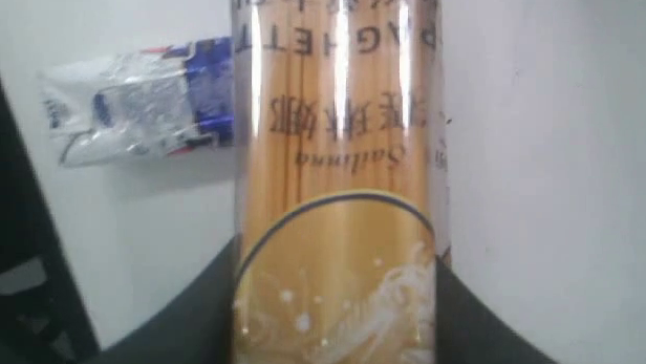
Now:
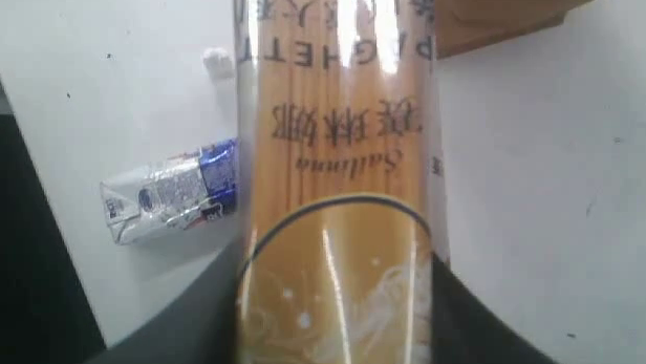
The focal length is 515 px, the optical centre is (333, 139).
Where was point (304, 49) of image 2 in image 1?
moved
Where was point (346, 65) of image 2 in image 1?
moved
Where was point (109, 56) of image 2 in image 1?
out of view
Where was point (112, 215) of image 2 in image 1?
[54, 124]
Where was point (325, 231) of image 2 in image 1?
moved
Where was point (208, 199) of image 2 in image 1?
[195, 126]
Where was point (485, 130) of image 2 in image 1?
out of view
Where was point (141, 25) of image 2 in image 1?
out of view
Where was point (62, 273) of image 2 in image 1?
[20, 171]
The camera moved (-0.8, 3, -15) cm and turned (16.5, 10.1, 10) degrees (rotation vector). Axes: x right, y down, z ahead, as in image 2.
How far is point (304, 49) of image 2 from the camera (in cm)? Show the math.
Same point in image 1: it moved, so can't triangulate
Depth: about 9.3 cm
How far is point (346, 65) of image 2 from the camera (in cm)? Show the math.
Same point in image 1: it moved, so can't triangulate
Depth: about 9.3 cm
